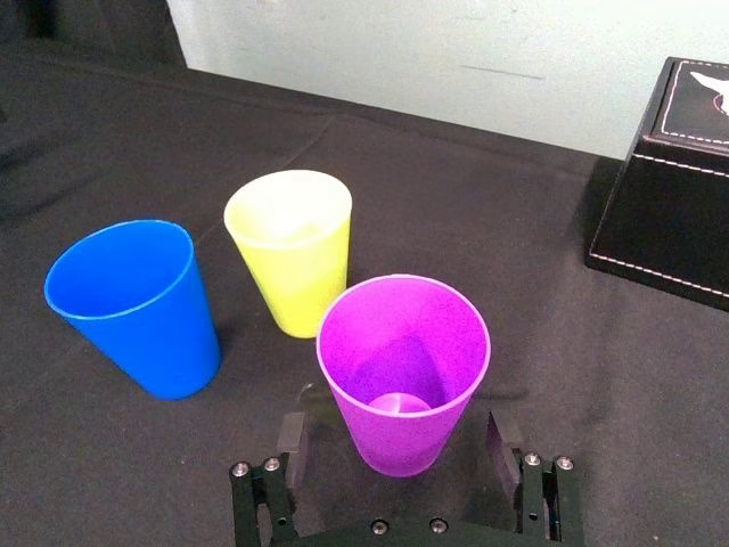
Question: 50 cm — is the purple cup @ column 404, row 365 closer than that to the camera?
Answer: yep

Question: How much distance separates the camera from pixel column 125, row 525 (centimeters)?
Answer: 19.9

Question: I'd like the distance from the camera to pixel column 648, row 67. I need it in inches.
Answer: 21.5

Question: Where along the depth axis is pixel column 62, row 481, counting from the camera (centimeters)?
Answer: 21.4

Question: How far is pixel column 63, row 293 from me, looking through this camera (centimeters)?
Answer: 19.8

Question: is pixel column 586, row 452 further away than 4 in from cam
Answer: yep

